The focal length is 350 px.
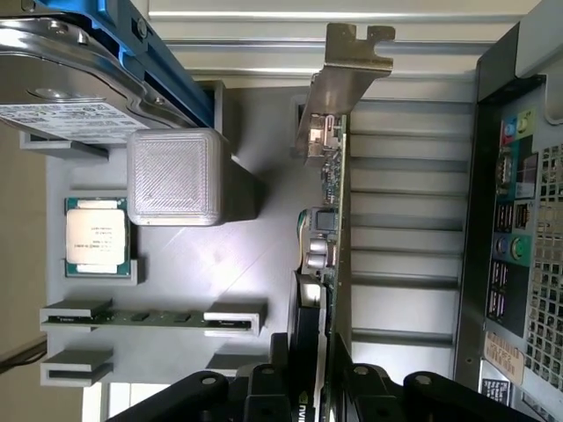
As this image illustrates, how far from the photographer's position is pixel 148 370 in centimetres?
24.5

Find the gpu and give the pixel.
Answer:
(337, 221)

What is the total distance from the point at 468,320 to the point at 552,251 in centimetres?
7.5

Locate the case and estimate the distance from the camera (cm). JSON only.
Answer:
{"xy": [519, 221], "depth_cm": 18.8}

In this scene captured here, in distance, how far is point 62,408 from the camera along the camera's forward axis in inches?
13.54

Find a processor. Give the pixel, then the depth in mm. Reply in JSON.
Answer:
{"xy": [98, 230], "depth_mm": 232}

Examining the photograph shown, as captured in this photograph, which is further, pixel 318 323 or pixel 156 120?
pixel 156 120

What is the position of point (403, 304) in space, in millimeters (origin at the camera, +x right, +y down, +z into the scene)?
(84, 61, 237)

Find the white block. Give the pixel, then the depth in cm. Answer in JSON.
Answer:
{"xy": [176, 176], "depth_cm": 9.8}

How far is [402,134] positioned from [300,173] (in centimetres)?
7.5

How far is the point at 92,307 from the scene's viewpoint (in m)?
0.229

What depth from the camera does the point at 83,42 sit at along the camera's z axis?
10.2 centimetres

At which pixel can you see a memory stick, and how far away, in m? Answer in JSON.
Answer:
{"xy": [149, 316], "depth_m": 0.237}

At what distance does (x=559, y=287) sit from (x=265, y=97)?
0.197 m

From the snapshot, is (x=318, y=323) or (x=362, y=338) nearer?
(x=318, y=323)

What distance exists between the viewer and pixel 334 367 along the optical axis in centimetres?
12.1

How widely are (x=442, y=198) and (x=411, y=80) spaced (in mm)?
83

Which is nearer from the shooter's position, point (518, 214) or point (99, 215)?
point (518, 214)

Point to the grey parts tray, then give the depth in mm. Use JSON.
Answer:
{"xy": [264, 264], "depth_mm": 239}

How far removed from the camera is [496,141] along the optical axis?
213mm

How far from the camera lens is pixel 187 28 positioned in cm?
25.0

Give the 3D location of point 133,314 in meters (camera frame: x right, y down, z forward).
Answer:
(-0.102, 0.069, 0.239)

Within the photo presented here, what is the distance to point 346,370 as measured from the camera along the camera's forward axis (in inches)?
4.17
